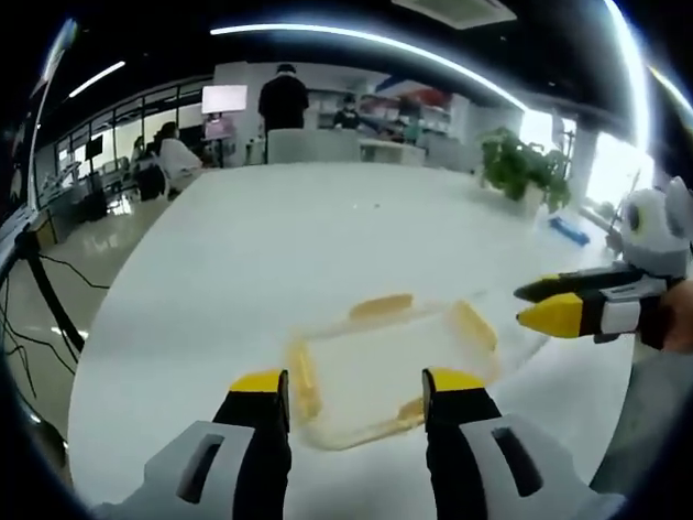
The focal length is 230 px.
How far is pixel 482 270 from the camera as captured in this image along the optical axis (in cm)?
30.8

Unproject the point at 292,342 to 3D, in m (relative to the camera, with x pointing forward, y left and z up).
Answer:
(0.190, 0.048, -0.071)

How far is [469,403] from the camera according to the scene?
6.5cm

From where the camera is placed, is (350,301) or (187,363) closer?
(187,363)

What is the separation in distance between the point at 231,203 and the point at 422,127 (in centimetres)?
534.2

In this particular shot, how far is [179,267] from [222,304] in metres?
0.12

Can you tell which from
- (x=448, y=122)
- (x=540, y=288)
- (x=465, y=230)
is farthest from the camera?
(x=448, y=122)

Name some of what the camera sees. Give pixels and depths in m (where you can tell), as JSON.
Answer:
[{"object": "white table", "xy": [326, 239], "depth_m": 0.351}, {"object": "clear plastic food container", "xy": [377, 365]}, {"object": "potted plant", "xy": [523, 179], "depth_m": 0.560}]

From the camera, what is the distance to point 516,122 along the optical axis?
3803mm

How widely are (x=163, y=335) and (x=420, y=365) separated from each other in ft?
0.81

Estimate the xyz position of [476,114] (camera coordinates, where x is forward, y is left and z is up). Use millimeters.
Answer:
(4489, -3363, 3832)

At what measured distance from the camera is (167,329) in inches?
6.98

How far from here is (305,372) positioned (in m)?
0.17

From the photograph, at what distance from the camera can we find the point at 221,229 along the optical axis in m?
0.36

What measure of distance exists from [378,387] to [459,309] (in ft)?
0.45

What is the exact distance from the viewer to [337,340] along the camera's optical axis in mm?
195

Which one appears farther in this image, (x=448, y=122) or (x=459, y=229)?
(x=448, y=122)

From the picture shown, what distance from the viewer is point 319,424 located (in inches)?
5.09
